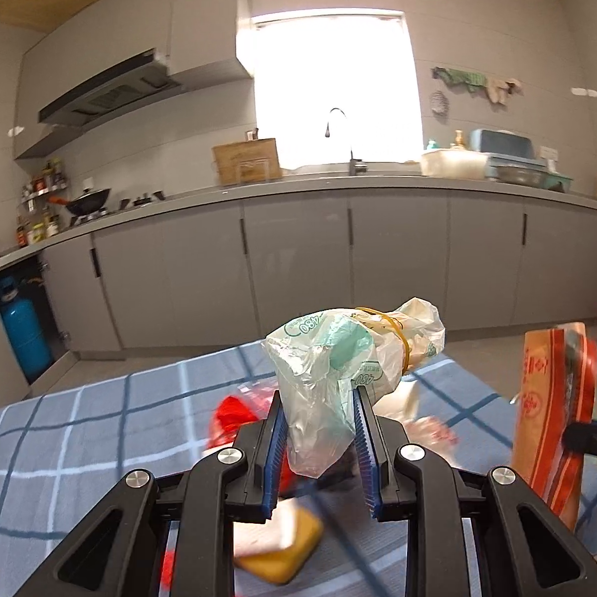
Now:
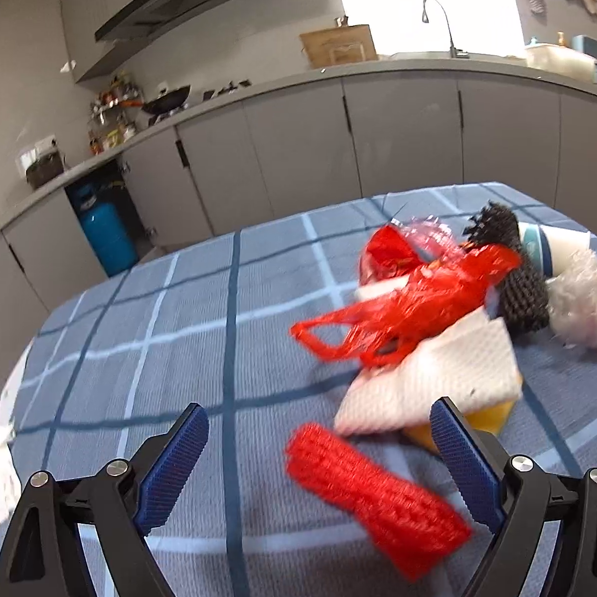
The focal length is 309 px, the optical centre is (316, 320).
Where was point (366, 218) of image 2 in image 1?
[230, 372]
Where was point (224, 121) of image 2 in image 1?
[134, 235]
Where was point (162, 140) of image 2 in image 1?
[78, 245]
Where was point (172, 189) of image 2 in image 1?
[85, 296]
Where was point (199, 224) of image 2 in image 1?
[108, 335]
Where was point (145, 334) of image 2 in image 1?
[57, 464]
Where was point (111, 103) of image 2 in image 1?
[40, 192]
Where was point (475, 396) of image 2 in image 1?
[256, 544]
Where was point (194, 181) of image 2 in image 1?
[104, 291]
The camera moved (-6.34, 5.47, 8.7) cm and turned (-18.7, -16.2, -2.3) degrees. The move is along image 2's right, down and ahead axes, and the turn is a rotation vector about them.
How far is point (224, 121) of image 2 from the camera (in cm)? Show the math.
Same point in image 1: (134, 235)
Lens distortion: too large to triangulate
Depth by eye ≈ 108.1 cm
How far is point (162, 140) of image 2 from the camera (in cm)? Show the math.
Same point in image 1: (78, 245)
Lens distortion: too large to triangulate
Depth by eye ≈ 118.4 cm
